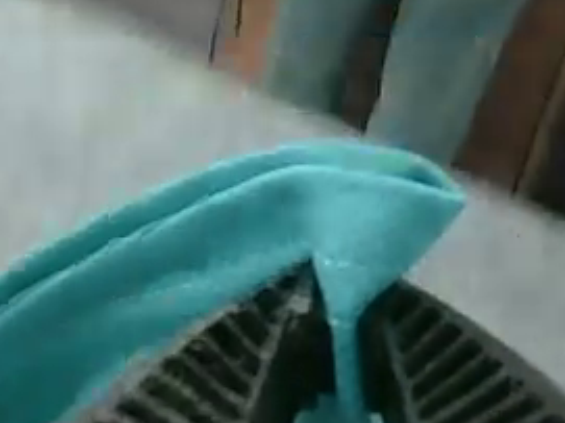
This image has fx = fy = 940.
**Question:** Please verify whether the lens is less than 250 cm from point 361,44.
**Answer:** yes

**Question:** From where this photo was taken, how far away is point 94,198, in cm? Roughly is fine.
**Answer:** It's about 56 cm away.

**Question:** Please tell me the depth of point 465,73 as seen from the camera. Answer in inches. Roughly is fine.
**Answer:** 42 in from the camera.

